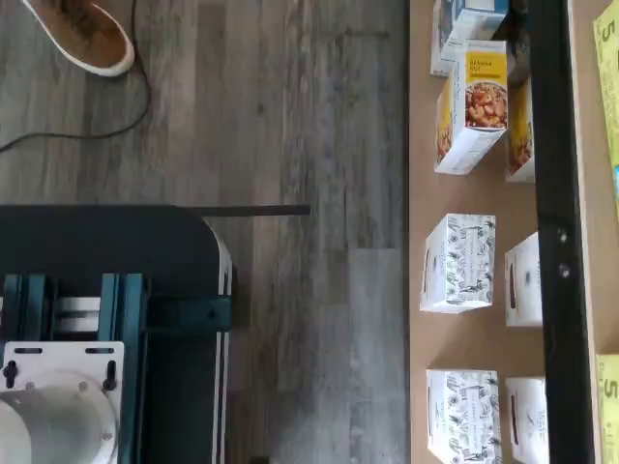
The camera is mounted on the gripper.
Let me check the distance from pixel [391, 405] to pixel [345, 75].
A: 28.0 cm
B: 254.6 cm
C: 122.0 cm
D: 58.5 cm

D

Compute the depth of pixel [391, 405] in camera coordinates.
A: 181.6 cm
B: 339.8 cm
C: 97.0 cm
D: 635.9 cm

C

What's the depth to pixel [345, 75]?
A: 106.2 cm
B: 169.0 cm

A

how far away is pixel [394, 337] from the camera in this shot
A: 98.9 cm
B: 25.0 cm
C: 49.7 cm
D: 12.6 cm

A

Judging from the image, how far is pixel [303, 81] from pixel [26, 121]?
A: 51.4 cm
B: 78.8 cm

A

From the camera, how far is pixel [251, 82]?
A: 170.9 cm
B: 106.7 cm

B

